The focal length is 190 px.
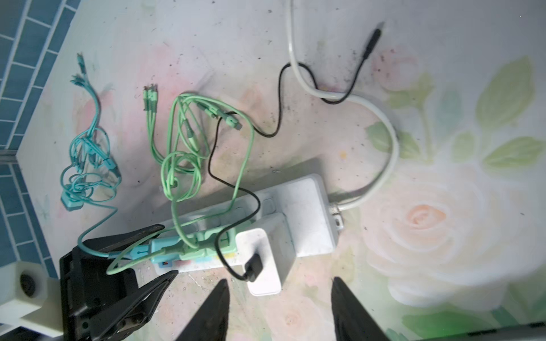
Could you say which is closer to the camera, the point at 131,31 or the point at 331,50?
the point at 331,50

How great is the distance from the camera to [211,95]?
0.275 meters

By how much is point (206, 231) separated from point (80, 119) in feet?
1.520

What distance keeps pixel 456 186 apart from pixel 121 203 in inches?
21.03

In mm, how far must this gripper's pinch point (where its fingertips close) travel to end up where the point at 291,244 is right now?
112

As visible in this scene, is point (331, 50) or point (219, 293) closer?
point (219, 293)

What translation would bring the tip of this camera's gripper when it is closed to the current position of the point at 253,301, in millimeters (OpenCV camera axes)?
(-34, 117, 186)

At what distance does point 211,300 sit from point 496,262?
9.32 inches

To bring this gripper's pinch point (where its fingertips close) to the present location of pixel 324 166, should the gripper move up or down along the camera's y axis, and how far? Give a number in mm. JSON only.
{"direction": "up", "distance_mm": 63}

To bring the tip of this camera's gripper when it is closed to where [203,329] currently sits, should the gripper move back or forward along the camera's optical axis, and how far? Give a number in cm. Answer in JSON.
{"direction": "back", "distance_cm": 3.0}

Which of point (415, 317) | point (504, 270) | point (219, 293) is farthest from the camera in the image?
point (415, 317)

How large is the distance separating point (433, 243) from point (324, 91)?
0.178 meters

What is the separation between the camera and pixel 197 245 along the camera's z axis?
0.642ft

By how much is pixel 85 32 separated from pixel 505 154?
0.669 metres

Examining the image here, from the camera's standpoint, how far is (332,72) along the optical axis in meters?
0.206

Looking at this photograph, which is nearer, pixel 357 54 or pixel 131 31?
pixel 357 54

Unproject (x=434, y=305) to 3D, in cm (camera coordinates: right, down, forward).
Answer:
(15.5, 11.7, 18.9)

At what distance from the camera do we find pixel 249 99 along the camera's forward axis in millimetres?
250

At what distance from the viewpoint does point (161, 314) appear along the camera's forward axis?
0.376 meters

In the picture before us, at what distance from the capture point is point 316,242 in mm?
201

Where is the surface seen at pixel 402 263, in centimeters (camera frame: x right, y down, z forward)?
(12.8, 8.1, 19.7)

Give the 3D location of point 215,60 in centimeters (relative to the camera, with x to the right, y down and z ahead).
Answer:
(-8.5, -15.3, 26.6)

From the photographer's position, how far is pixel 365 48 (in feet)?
0.629

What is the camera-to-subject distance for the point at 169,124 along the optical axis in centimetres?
31.3

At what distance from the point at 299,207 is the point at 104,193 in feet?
1.496

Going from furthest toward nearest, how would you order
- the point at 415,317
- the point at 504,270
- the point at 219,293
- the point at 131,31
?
the point at 131,31 → the point at 415,317 → the point at 504,270 → the point at 219,293

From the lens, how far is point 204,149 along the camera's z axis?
0.290 m
